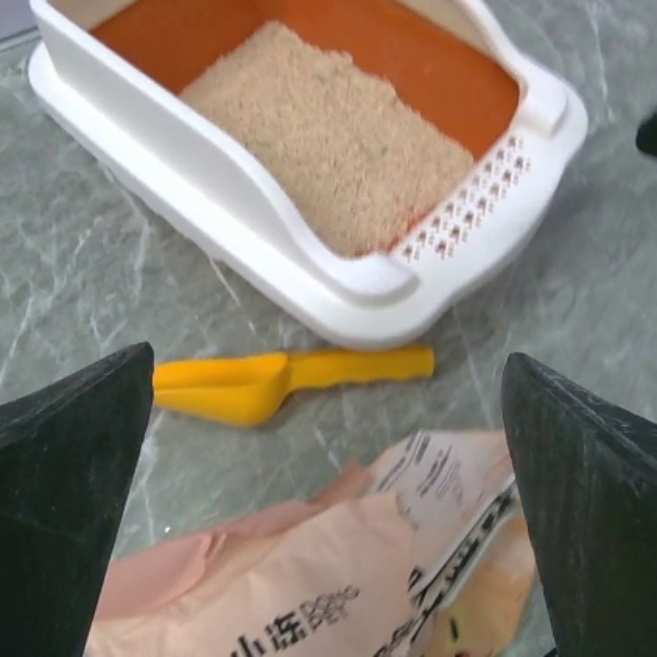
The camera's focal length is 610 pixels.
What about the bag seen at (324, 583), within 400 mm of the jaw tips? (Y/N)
Y
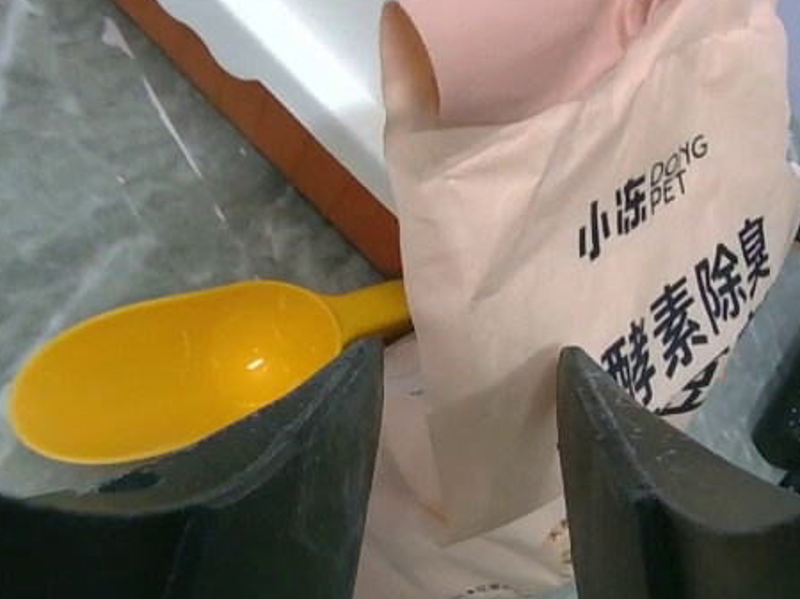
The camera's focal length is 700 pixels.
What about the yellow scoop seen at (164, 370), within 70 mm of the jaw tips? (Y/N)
N
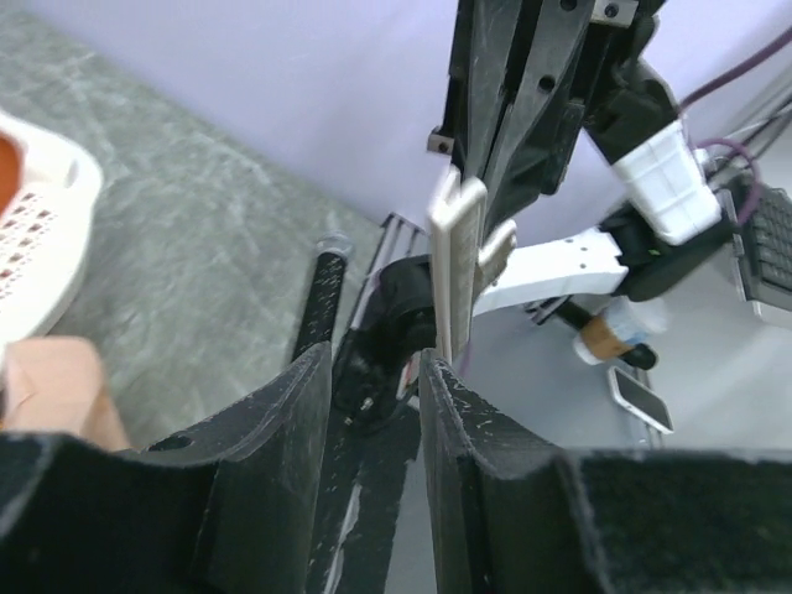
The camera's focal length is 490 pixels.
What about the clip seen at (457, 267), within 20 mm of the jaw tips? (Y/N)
N
